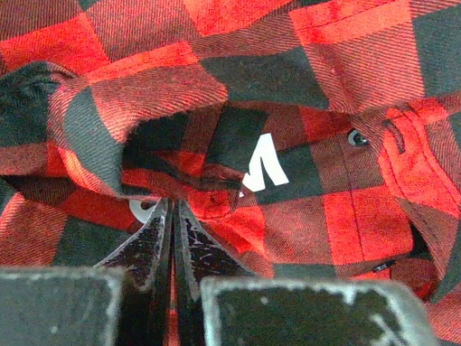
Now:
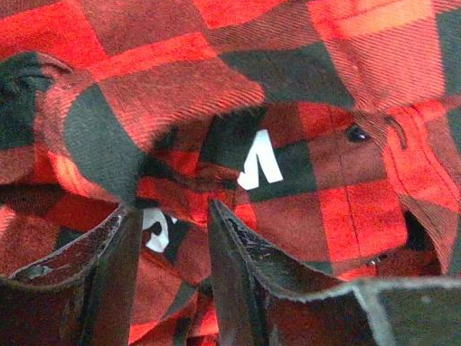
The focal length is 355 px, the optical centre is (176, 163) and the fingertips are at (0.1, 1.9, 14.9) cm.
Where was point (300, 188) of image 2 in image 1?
[305, 191]
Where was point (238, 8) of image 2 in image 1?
[228, 19]
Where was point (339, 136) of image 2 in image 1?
[341, 140]
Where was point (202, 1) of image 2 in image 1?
[197, 13]
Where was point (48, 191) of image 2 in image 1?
[61, 183]
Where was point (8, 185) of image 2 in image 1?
[25, 176]
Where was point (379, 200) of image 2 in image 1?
[385, 204]
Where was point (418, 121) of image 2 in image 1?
[418, 124]
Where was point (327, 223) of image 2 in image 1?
[331, 226]
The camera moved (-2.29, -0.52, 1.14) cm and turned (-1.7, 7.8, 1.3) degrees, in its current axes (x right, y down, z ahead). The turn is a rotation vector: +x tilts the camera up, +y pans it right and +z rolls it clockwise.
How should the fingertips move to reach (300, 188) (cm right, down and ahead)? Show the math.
Match in image 1: (305, 191)
Lens distortion: small
Corrected for the turn = (305, 191) rotated by (1.7, -7.8, -1.3) degrees = (253, 177)
Disparity in x = 253 - 300 = -47 px
Pixels from centre = 253 - 176 = 77 px
Depth = (focal length × move right - pixels from centre × move ahead) / disparity = (355 × (-2.29) - 77 × 1.14) / (-47) = (-812.95 - 87.78) / (-47) = -900.73 / (-47) = 19.2 cm
Right of the camera = (x - centre x) × depth / focal length = (300 - 176) × 19.2 / 355 = 6.7 cm
Down from the camera = (y - centre y) × depth / focal length = (188 - 163) × 19.2 / 355 = 1.4 cm
From the fingertips = (right, down, depth) - fingertips = (6.7, 1.4, 19.2) - (0.1, 1.9, 14.9) = (6.6, -0.5, 4.3) cm
If I closed now, would that point be between the fingertips? no
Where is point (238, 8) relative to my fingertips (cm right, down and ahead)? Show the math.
Match in image 1: (228, 19)
Lens distortion: small
Corrected for the turn = (228, 19) rotated by (1.7, -7.8, -1.3) degrees = (176, 7)
Disparity in x = 176 - 238 = -62 px
Pixels from centre = 176 - 176 = 0 px
Depth = (focal length × move right - pixels from centre × move ahead) / disparity = (355 × (-2.29) - 0 × 1.14) / (-62) = (-812.95 - 0) / (-62) = -812.95 / (-62) = 13.1 cm
Right of the camera = (x - centre x) × depth / focal length = (238 - 176) × 13.1 / 355 = 2.3 cm
Down from the camera = (y - centre y) × depth / focal length = (8 - 163) × 13.1 / 355 = -5.7 cm
From the fingertips = (right, down, depth) - fingertips = (2.3, -5.7, 13.1) - (0.1, 1.9, 14.9) = (2.2, -7.6, -1.8) cm
If I closed now, would that point be between the fingertips? no
